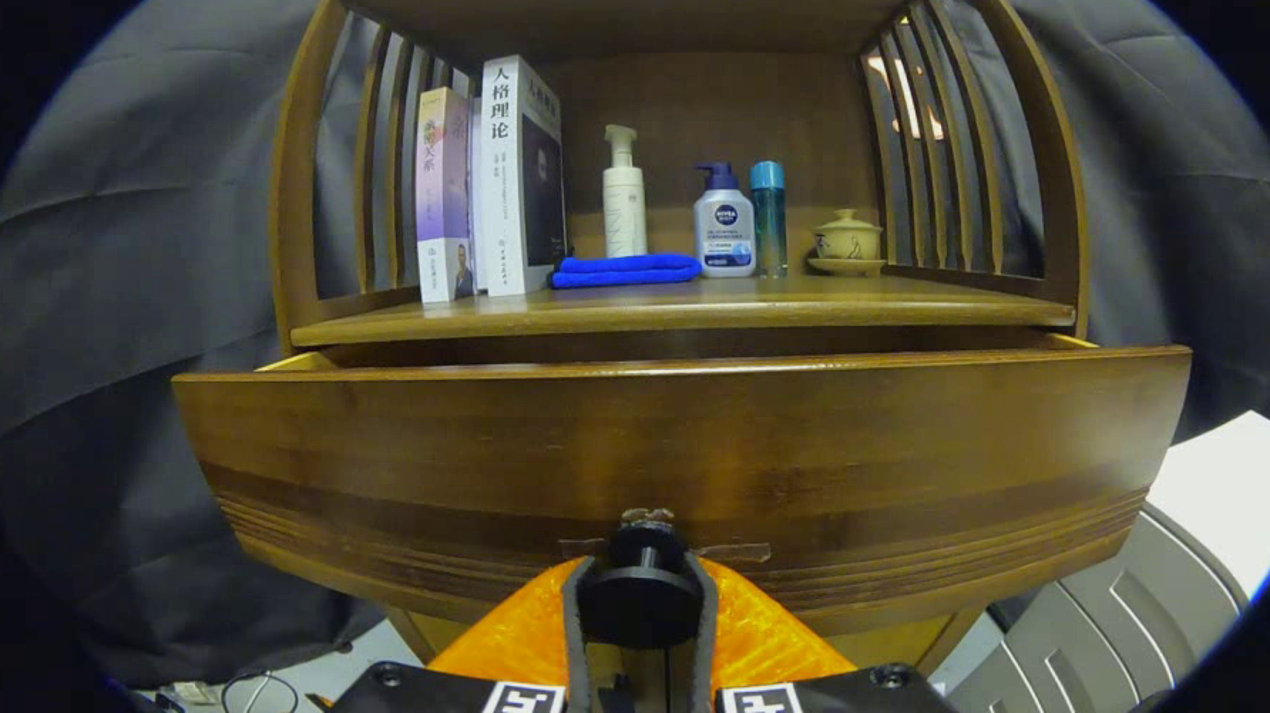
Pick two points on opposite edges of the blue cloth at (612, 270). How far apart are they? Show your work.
Physical size ≈ 13.0 cm
Opposite edges: (554, 273), (697, 267)
Size in pixels = √((697 - 554)² + (273 - 267)²) = 143 px
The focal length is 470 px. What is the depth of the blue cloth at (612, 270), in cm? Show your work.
Depth = focal length × physical size / size in pixels = 470 × 13.0 / 143 = 42.7 cm
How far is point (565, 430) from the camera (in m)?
0.146
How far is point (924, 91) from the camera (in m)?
0.322
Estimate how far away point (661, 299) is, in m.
0.270
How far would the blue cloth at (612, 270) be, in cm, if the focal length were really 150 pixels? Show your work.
Depth = focal length × physical size / size in pixels = 150 × 13.0 / 143 = 13.6 cm
